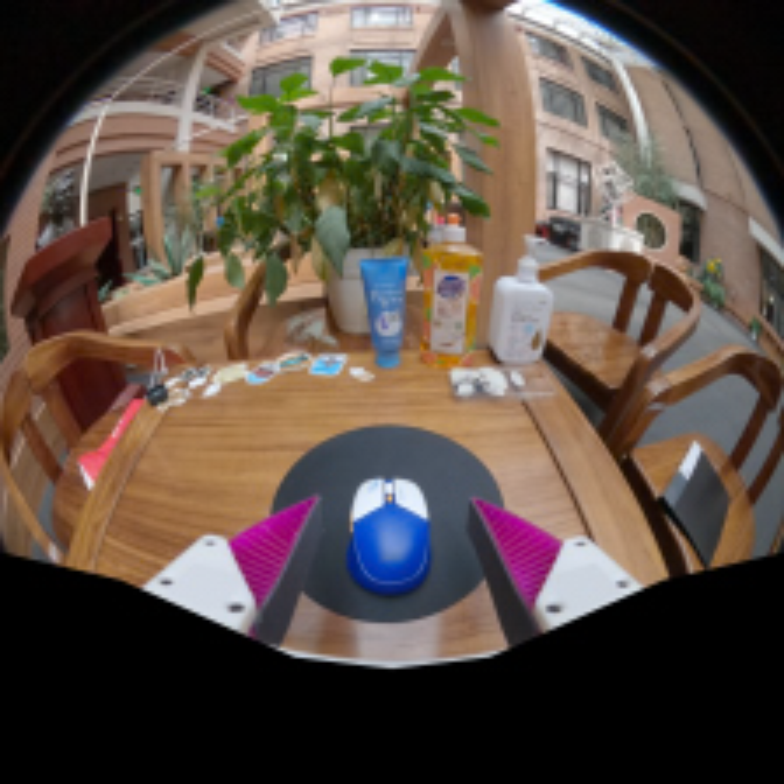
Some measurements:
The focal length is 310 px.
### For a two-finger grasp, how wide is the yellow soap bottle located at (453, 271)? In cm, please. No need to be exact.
7 centimeters

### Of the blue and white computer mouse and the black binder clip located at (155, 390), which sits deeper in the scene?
the black binder clip

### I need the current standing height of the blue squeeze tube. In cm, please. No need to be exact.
15 centimeters

